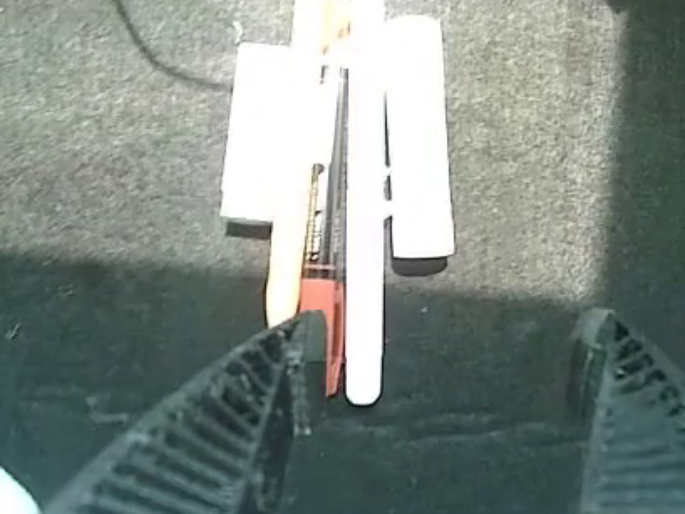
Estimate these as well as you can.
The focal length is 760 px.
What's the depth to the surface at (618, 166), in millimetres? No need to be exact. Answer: 269
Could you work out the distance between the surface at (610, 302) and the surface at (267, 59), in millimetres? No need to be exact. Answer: 149
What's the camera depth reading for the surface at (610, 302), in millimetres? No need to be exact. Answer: 265
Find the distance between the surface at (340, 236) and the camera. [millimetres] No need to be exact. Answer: 267
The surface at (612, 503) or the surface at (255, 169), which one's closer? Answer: surface at (612, 503)
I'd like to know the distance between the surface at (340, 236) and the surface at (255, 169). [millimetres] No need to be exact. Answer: 39
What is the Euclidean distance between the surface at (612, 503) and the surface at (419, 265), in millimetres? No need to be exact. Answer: 183
